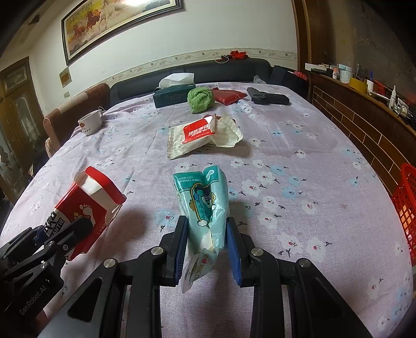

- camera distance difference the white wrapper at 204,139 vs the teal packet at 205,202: 0.102 m.
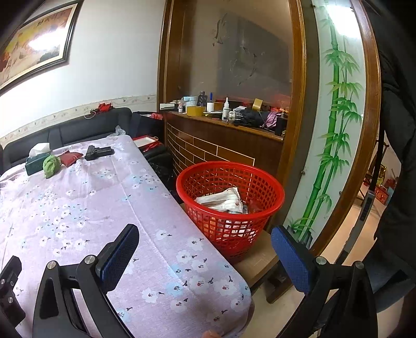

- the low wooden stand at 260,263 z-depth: 0.333 m.
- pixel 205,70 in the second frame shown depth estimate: 0.962 m.
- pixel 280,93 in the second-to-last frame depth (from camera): 0.472 m.
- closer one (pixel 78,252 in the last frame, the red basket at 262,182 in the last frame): Pixel 78,252 in the last frame.
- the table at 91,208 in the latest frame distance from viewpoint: 0.259 m.
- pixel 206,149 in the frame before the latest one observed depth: 0.255 m.
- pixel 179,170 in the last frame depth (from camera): 1.160 m.
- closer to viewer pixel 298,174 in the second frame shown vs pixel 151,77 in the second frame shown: Pixel 298,174 in the second frame shown.
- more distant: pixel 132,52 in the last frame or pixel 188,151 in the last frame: Pixel 132,52 in the last frame.
